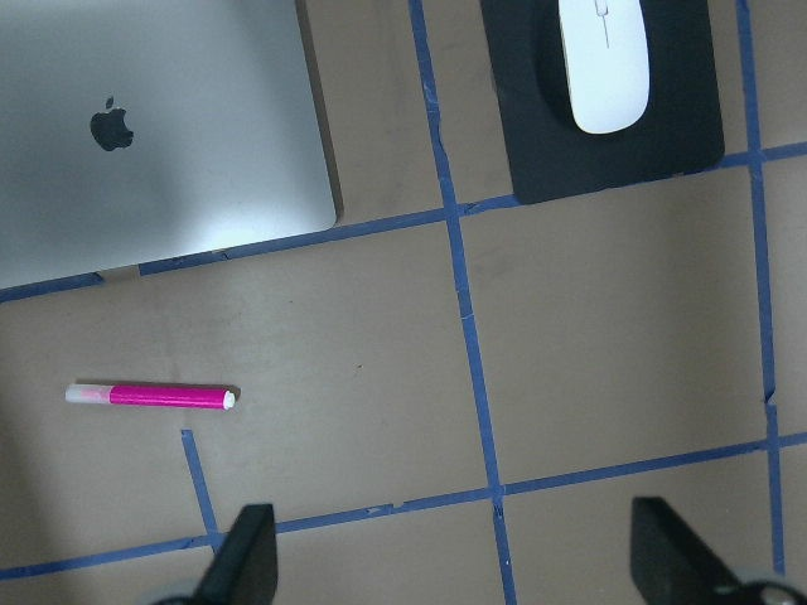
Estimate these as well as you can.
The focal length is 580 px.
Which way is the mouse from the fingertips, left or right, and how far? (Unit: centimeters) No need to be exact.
13 to the right
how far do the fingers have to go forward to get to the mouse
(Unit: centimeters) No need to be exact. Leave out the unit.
28
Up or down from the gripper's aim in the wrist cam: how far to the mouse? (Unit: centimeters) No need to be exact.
22 up
